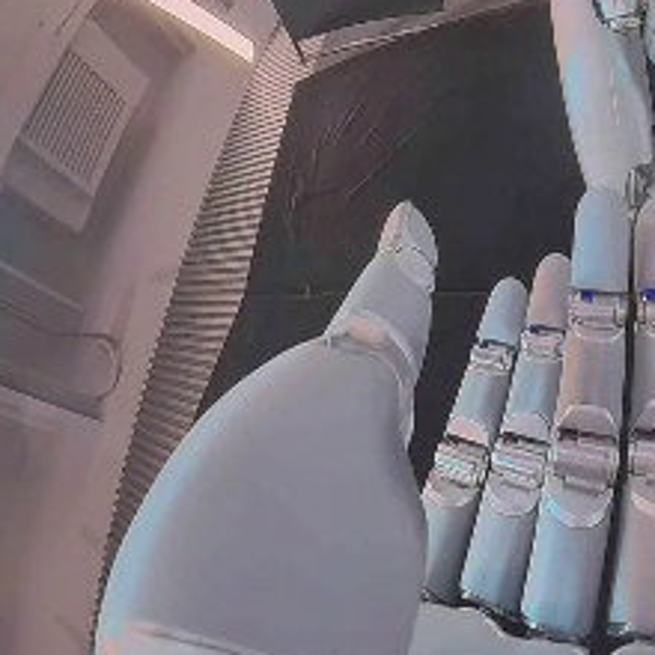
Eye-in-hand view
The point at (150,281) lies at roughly 1828mm from the camera.
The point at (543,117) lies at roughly 791mm from the camera.
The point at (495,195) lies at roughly 818mm from the camera.
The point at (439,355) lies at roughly 793mm from the camera.
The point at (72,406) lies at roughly 1741mm from the camera.
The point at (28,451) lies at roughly 1572mm from the camera.
